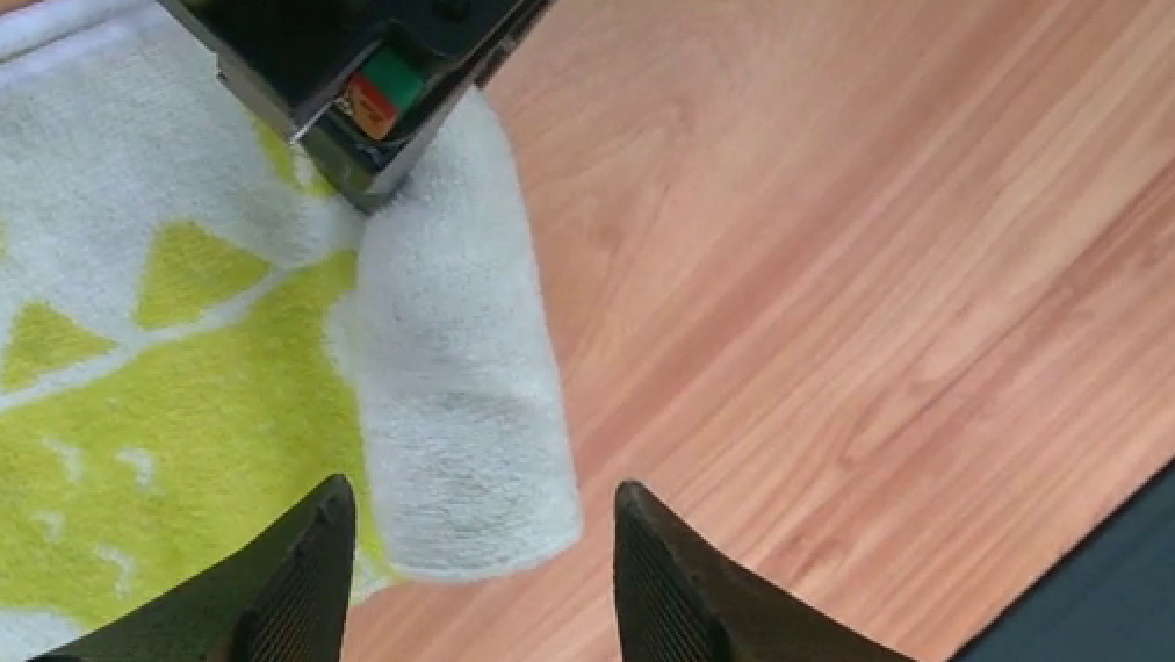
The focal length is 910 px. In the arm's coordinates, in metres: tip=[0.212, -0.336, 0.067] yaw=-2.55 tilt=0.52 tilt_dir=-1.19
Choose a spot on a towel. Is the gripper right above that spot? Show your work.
Towel: pixel (63, 324)
Spot straight below the gripper: (464, 439)
Gap right in the picture ≈ -0.078 m
Gap up in the picture ≈ 0.021 m
Picture right, in the arm's axes = (cos(yaw), sin(yaw)) = (cos(-2.55), sin(-2.55)) = (-0.830, -0.558)
Picture up, in the arm's axes = (-sin(yaw), cos(yaw)) = (0.558, -0.830)
Move = gap right · picture right + gap up · picture up = -0.078 · (-0.830, -0.558) + 0.021 · (0.558, -0.830) = (0.076, 0.026) m
Target = tip + move = (0.212, -0.336) + (0.076, 0.026) = (0.288, -0.310) m
Length of the move = √(0.076² + 0.026²) = 0.080 m
Lined up (within 0.02 m)? 0.080 ≥ 0.02, so no
